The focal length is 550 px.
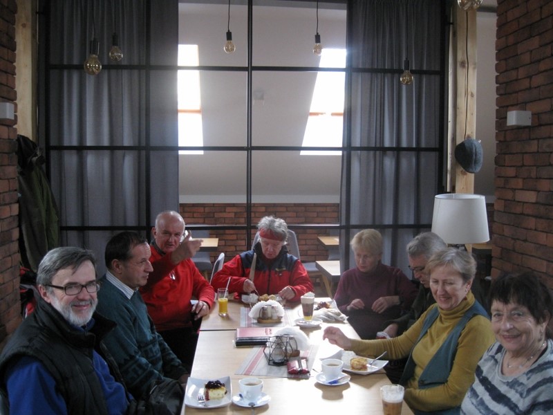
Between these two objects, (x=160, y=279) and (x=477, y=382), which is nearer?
(x=477, y=382)

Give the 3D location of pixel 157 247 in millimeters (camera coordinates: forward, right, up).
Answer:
(3316, -713, -238)

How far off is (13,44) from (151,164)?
4.17 feet

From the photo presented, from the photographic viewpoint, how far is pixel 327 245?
6.18 metres

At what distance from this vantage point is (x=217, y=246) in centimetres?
622

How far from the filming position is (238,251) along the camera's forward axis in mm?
6859

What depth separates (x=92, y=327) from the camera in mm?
1947

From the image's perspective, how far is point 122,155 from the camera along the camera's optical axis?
13.7 ft

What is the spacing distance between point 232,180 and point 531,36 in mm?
4027

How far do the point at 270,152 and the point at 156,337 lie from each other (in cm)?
381

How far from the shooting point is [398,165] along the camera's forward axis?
4.39 m

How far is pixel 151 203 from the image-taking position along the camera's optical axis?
13.8 feet

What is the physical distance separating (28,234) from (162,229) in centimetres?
102

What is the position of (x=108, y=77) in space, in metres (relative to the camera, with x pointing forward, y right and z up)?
(4.11, -1.25, 0.96)

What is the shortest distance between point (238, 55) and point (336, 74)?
1.08 m

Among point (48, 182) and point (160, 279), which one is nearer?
point (160, 279)

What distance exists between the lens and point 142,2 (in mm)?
4082

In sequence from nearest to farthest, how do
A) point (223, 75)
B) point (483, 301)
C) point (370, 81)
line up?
point (483, 301) → point (370, 81) → point (223, 75)

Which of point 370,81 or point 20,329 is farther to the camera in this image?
point 370,81

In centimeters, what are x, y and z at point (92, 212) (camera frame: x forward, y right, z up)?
(418, -138, -4)

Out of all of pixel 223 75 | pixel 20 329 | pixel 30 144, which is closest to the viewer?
pixel 20 329

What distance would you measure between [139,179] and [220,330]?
1.85 meters

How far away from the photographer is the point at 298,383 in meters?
2.04
